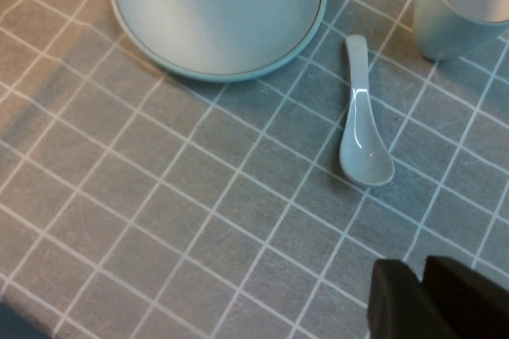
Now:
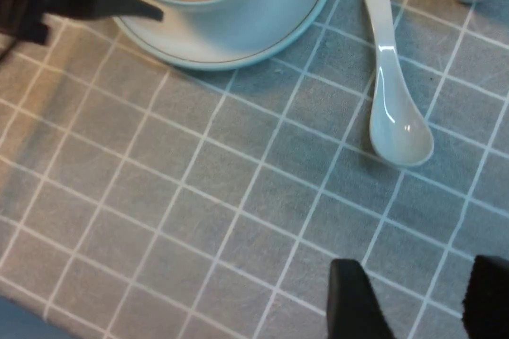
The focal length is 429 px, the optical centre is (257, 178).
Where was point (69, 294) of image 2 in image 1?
[32, 273]
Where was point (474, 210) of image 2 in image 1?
[425, 237]
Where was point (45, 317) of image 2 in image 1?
[2, 294]
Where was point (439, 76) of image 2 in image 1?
[403, 117]
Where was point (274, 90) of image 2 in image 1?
[258, 108]
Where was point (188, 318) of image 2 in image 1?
[150, 309]
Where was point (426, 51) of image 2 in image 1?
[393, 95]
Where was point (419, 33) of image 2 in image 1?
[389, 79]
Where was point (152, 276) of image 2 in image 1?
[119, 264]
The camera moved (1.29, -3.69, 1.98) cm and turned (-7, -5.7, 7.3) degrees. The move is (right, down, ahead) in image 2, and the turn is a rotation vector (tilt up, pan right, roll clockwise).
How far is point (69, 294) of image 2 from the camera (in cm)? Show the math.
In image 1: (32, 273)
Lens distortion: small
Corrected for the turn = (32, 273) rotated by (7, 5.7, -7.3) degrees = (98, 240)
Shift in y = 240 − 294 = -54 px
Pixels from centre = 240 − 178 = 62 px
Depth = (focal length × move down − pixels from centre × move ahead) ÷ shift = (429 × (-3.69) − 62 × 1.98) ÷ (-54) = (-1583.01 − 122.76) ÷ (-54) = -1705.77 ÷ (-54) = 31.6 cm
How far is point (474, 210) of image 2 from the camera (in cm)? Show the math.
In image 1: (425, 237)
Lens distortion: small
Corrected for the turn = (425, 237) rotated by (7, 5.7, -7.3) degrees = (478, 160)
Shift in y = 160 − 210 = -50 px
Pixels from centre = 160 − 178 = -18 px
Depth = (focal length × move down − pixels from centre × move ahead) ÷ shift = (429 × (-3.69) − (-18) × 1.98) ÷ (-50) = (-1583.01 − (-35.64)) ÷ (-50) = -1547.37 ÷ (-50) = 30.9 cm
